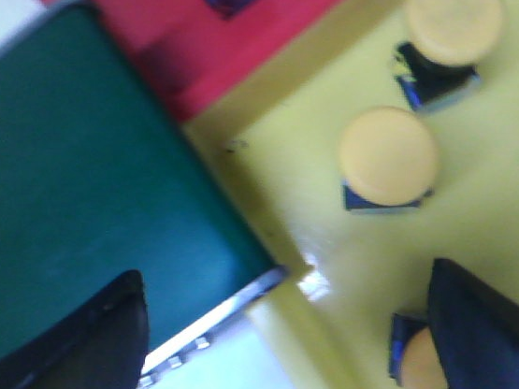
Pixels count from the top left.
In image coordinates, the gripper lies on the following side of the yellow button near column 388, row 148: left.
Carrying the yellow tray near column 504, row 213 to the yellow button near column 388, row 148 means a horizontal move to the left in the frame.
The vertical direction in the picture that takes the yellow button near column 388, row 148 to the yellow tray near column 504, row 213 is down.
